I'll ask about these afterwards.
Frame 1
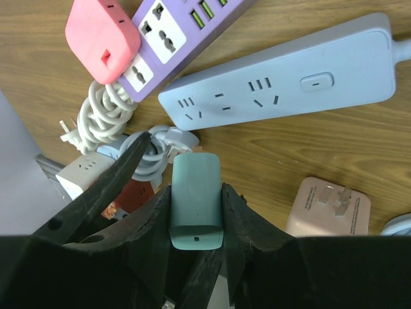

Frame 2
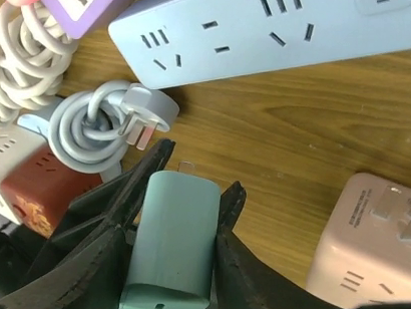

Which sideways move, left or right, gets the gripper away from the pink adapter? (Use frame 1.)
Right
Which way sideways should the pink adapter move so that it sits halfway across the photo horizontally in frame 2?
Left
